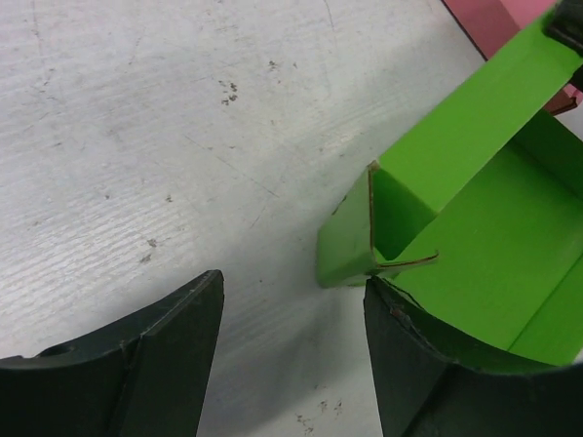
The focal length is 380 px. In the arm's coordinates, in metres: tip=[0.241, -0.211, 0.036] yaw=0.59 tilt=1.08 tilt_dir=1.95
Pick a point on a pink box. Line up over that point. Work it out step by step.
Pink box: at (489, 21)
Where the gripper would land: (275, 284)
Offset right in the picture ≈ 0.118 m
Offset up in the picture ≈ 0.151 m
Picture right, in the arm's axes = (cos(yaw), sin(yaw)) = (cos(0.59), sin(0.59)) = (0.831, 0.556)
Picture up, in the arm's axes = (-sin(yaw), cos(yaw)) = (-0.556, 0.831)
Move = offset right × picture right + offset up × picture up = 0.118 × (0.831, 0.556) + 0.151 × (-0.556, 0.831) = (0.014, 0.191) m
New position = tip + move = (0.241, -0.211) + (0.014, 0.191) = (0.255, -0.020) m
Distance to move = √(0.014² + 0.191²) = 0.192 m
Lined up already (within 0.02 m)? 0.192 ≥ 0.02, so no
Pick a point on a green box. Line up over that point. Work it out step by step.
Green box: at (489, 185)
Where the gripper would land: (275, 284)
Offset right in the picture ≈ 0.113 m
Offset up in the picture ≈ 0.054 m
Picture right, in the arm's axes = (cos(yaw), sin(yaw)) = (cos(0.59), sin(0.59)) = (0.831, 0.556)
Picture up, in the arm's axes = (-sin(yaw), cos(yaw)) = (-0.556, 0.831)
Move = offset right × picture right + offset up × picture up = 0.113 × (0.831, 0.556) + 0.054 × (-0.556, 0.831) = (0.064, 0.108) m
New position = tip + move = (0.241, -0.211) + (0.064, 0.108) = (0.305, -0.103) m
Distance to move = √(0.064² + 0.108²) = 0.126 m
Lined up already (within 0.02 m)? 0.126 ≥ 0.02, so no
